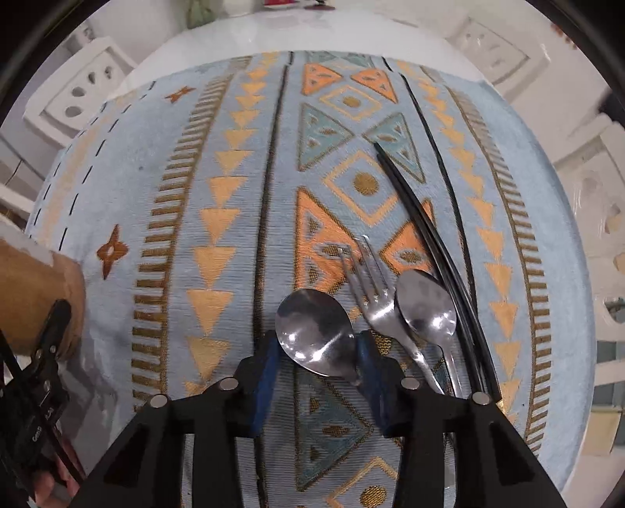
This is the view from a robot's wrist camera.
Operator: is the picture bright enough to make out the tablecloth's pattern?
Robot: yes, the scene is well lit and the pattern is easy to see.
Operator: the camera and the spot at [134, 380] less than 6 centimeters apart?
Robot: no
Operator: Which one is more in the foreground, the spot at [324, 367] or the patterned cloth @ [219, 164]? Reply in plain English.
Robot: Between the spot at [324, 367] and the patterned cloth @ [219, 164], the one that comes first in depth is the spot at [324, 367].
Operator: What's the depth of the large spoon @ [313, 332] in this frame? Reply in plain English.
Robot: From the viewpoint of this photo, the large spoon @ [313, 332] is 11.2 centimeters away.
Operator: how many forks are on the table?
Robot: there's just one fork.
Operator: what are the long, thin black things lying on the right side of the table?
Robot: they look like a pair of black chopsticks.
